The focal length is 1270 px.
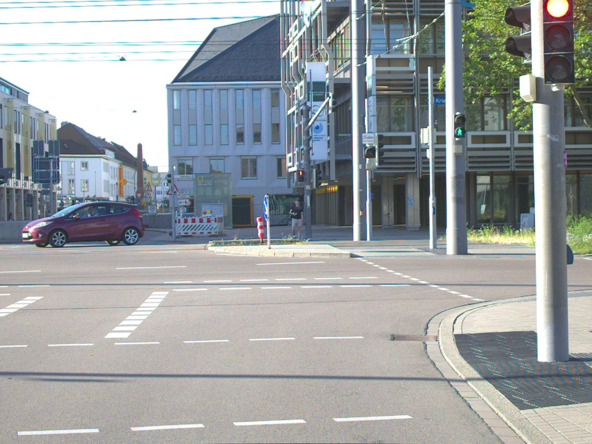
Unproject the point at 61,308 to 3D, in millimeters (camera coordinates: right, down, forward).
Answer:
(-3250, 1188, 17614)

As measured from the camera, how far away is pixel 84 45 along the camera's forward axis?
111 feet

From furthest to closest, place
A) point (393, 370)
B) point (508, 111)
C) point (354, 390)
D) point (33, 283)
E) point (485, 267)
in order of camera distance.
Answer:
point (508, 111)
point (485, 267)
point (33, 283)
point (393, 370)
point (354, 390)

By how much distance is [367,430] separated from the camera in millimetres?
8338

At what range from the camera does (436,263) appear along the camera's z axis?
26.4 m

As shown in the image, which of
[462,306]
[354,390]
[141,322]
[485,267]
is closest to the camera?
[354,390]

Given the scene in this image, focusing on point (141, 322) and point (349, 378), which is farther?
point (141, 322)

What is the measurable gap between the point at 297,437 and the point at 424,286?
13324 mm

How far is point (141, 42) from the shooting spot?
3408 centimetres

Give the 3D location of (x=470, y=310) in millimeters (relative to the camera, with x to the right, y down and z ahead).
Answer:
(2331, 1173, 16925)

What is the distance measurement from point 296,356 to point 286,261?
50.6 feet

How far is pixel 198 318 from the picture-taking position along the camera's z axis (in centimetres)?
1588

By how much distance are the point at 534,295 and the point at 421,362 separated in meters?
8.43

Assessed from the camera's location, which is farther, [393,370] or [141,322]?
[141,322]

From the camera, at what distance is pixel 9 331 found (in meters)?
14.4

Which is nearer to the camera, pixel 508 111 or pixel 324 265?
pixel 324 265

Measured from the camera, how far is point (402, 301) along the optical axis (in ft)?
59.9

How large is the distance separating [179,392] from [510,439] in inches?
114

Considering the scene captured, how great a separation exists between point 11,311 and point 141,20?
20.9 metres

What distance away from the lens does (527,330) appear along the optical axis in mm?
14098

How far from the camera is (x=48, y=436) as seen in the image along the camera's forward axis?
813 centimetres

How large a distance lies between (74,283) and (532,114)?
43.2 m

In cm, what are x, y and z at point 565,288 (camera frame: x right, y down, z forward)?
(448, 109, 2104)
